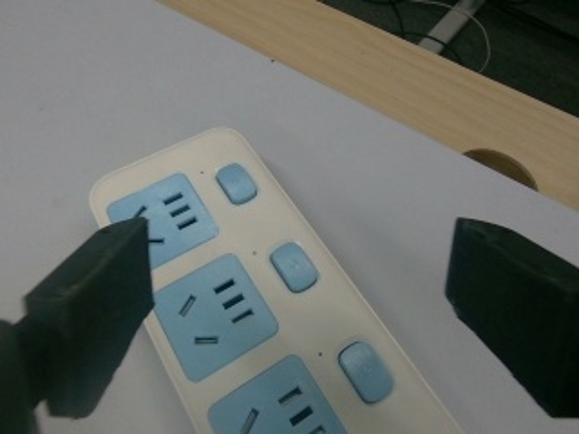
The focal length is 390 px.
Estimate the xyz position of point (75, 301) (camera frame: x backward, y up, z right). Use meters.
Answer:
(-0.064, -0.014, -0.036)

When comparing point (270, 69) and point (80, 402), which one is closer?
point (80, 402)

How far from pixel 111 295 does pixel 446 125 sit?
240 mm

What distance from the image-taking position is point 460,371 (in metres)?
0.161

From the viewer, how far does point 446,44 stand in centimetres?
134.0

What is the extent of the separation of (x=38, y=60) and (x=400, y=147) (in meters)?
0.220

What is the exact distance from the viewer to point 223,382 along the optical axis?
0.404 feet

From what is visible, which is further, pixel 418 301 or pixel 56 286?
pixel 418 301

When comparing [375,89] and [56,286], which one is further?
[375,89]

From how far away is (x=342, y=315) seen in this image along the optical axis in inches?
5.41

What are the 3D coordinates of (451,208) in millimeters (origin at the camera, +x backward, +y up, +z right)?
(-199, 4, 79)

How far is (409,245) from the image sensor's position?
187mm

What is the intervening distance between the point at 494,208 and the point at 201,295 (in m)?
0.151

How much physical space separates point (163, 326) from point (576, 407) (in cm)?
10.9

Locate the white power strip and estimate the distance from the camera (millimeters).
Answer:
(261,299), 137 millimeters

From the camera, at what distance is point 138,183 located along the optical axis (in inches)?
6.16

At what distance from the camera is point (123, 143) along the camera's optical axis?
7.94 inches

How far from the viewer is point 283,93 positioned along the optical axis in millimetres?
229
